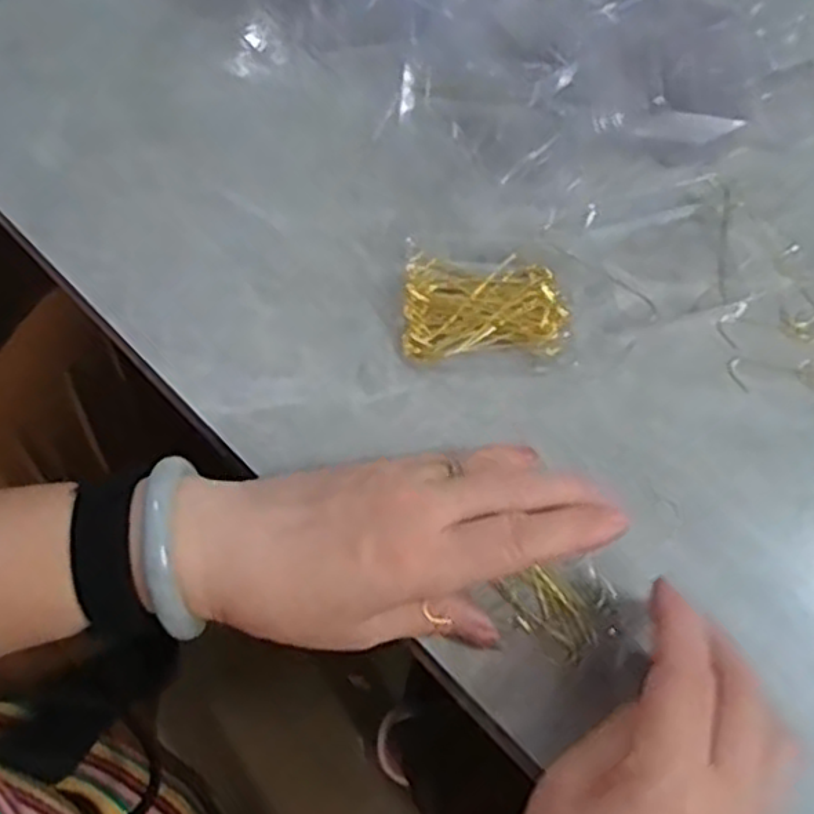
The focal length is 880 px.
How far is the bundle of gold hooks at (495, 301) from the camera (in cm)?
38.6
